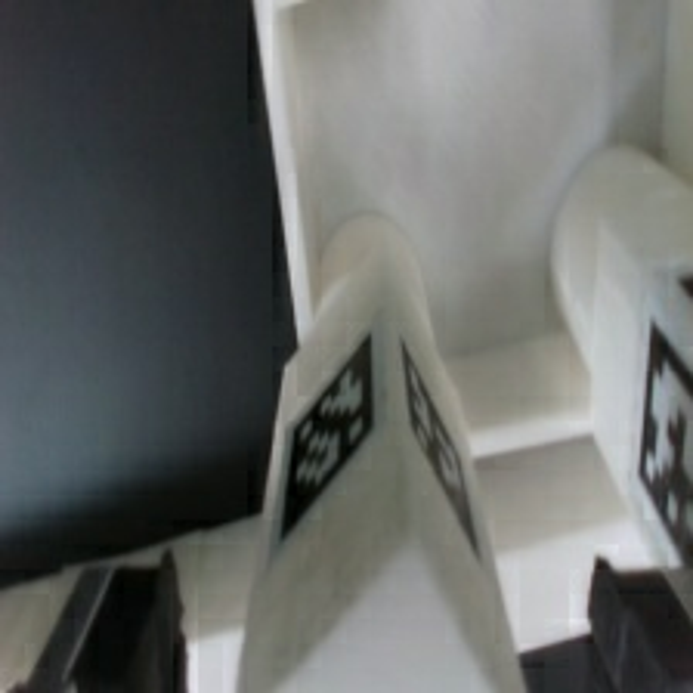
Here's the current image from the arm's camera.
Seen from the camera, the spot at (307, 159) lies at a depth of 0.135 metres.
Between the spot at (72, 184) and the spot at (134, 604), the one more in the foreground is the spot at (134, 604).
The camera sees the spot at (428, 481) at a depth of 0.073 metres.
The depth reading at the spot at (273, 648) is 0.067 metres.
